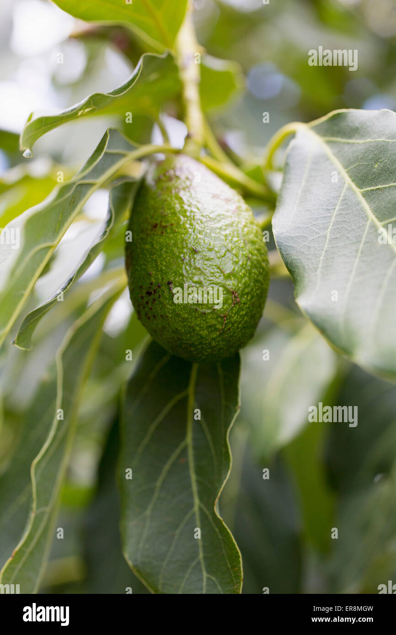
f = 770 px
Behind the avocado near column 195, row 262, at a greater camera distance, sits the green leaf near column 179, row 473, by 6.6 cm.
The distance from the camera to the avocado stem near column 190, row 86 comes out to 44.3 cm.
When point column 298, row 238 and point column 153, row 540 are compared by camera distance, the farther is point column 153, row 540.
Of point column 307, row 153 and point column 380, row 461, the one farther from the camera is point column 380, row 461.
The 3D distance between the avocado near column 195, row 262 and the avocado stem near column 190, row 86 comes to 15.6 cm.
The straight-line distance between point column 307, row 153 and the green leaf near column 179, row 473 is 17.5 cm.
